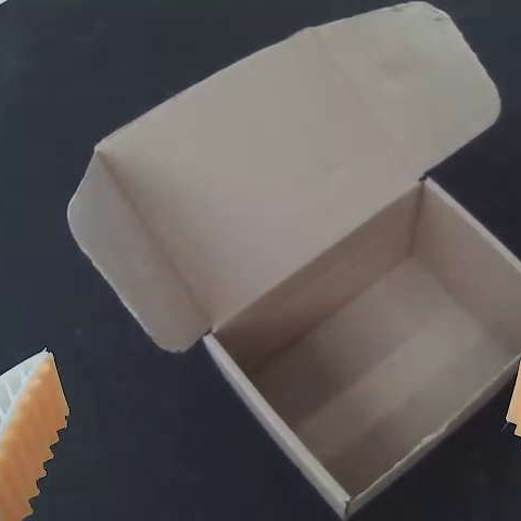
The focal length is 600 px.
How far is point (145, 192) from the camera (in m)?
0.332
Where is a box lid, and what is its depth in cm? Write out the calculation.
Pixel: (201, 205)
Edge pixels: (221, 71), (341, 238)
Apparent size = √((341 - 221)² + (238 - 71)²) = 206 px
True size ≈ 12.6 cm
Depth = focal length · true size / apparent size = 600 · 12.6 / 206 = 36.7 cm
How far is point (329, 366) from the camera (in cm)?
41.5
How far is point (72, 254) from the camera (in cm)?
48.2
